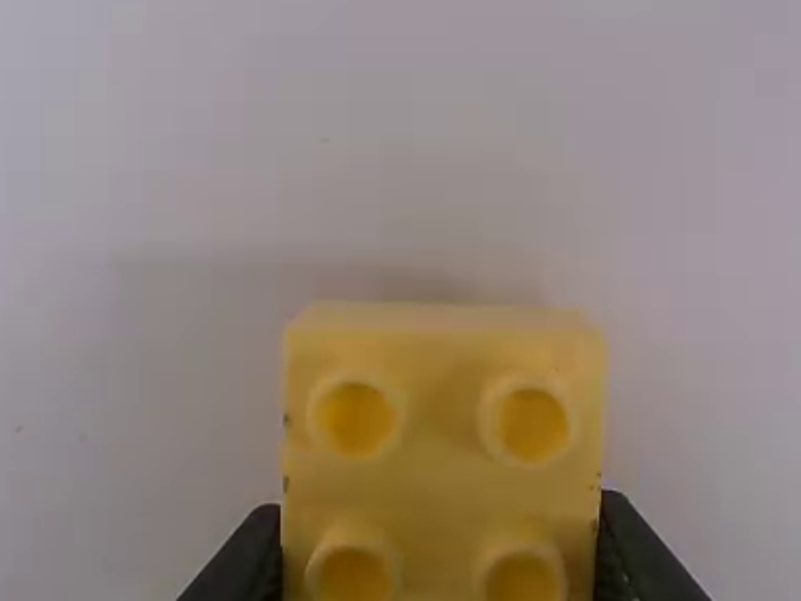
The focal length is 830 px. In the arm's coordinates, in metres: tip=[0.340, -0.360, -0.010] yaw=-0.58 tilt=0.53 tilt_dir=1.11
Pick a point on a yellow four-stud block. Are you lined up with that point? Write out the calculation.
Yellow four-stud block: at (442, 504)
Spot straight below the gripper: (436, 546)
Gap right in the picture ≈ 0.002 m
Gap up in the picture ≈ 0.008 m
Picture right, in the arm's axes = (cos(yaw), sin(yaw)) = (cos(-0.58), sin(-0.58)) = (0.836, -0.548)
Picture up, in the arm's axes = (-sin(yaw), cos(yaw)) = (0.548, 0.836)
Move = gap right × picture right + gap up × picture up = 0.002 × (0.836, -0.548) + 0.008 × (0.548, 0.836) = (0.006, 0.006) m
Goal = tip + move = (0.340, -0.360) + (0.006, 0.006) = (0.346, -0.354) m
Length of the move = √(0.006² + 0.006²) = 0.008 m
Lined up (within 0.02 m)? 0.008 < 0.02, so yes
